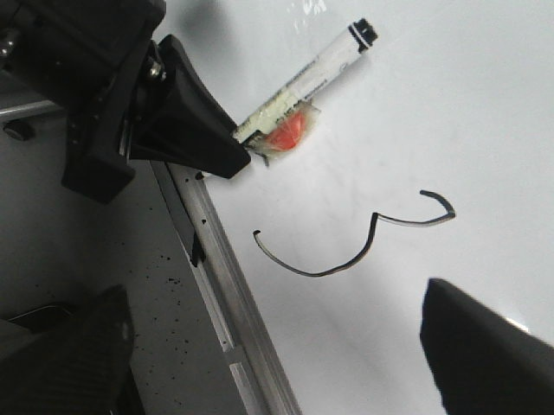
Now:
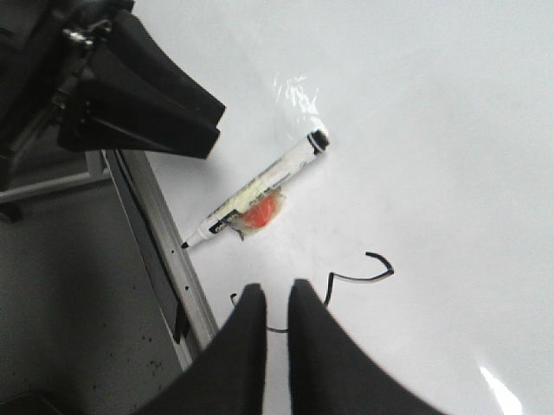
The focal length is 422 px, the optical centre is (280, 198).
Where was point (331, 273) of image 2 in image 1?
[375, 213]
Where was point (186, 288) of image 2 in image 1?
[203, 221]
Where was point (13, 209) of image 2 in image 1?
[24, 127]
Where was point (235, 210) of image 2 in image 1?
[258, 131]
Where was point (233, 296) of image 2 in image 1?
[256, 232]
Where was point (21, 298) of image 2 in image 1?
[39, 215]
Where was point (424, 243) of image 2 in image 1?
[500, 181]
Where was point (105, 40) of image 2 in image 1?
moved
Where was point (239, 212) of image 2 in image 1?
[263, 133]
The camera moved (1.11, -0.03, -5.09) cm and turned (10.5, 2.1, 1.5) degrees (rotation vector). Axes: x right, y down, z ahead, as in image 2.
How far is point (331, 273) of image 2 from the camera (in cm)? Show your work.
In image 1: (375, 213)
Lens distortion: small
Corrected for the turn = (375, 213) rotated by (-10.5, -2.1, -1.5) degrees = (362, 289)
Disparity in x = 362 - 331 = 31 px
Pixels from centre = 362 - 280 = 82 px
Depth = (focal length × move right - pixels from centre × move ahead) / disparity = (422 × 1.11 - 82 × (-5.09)) / 31 = (468.42 - (-417.38)) / 31 = 885.8 / 31 = 28.6 cm
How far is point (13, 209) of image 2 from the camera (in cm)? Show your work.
In image 1: (24, 127)
Lens distortion: small
Corrected for the turn = (24, 127) rotated by (-10.5, -2.1, -1.5) degrees = (5, 211)
Disparity in x = 5 - 13 = -8 px, too small to triangulate
Depth ≈ 125.6 cm
